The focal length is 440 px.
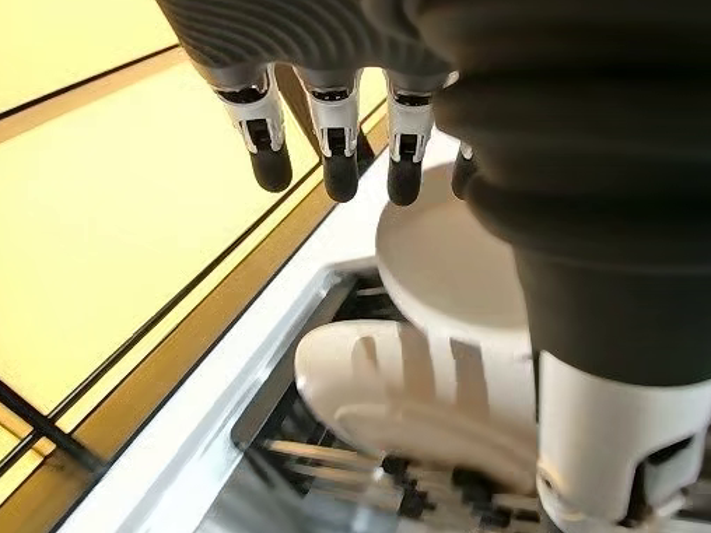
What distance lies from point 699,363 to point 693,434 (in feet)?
0.057

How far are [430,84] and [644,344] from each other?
0.081 metres

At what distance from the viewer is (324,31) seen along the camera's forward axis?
0.252 feet

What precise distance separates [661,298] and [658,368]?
0.013m

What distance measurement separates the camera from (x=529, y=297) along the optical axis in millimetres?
73

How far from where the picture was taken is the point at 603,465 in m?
0.078

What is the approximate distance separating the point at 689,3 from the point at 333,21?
0.165 ft

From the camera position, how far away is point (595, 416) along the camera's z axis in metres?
0.074

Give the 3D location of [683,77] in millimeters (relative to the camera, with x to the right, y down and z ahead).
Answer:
(35, -20, 46)

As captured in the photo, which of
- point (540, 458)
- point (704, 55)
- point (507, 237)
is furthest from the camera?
point (540, 458)

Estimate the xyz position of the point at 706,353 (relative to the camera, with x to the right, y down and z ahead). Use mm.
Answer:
(51, 13, 62)

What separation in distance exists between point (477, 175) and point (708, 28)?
1.26 inches

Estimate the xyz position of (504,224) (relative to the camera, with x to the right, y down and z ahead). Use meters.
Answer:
(0.022, -0.006, 0.064)

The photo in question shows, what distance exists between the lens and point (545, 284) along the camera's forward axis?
68mm

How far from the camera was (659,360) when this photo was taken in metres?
0.064

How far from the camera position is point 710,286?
0.186 ft

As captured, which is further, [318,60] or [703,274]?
[318,60]

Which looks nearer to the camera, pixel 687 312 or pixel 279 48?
pixel 687 312

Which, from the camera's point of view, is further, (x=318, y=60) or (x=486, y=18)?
(x=318, y=60)

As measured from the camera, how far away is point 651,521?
0.274ft

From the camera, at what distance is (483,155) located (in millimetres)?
63

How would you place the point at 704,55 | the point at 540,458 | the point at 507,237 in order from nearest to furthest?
1. the point at 704,55
2. the point at 507,237
3. the point at 540,458
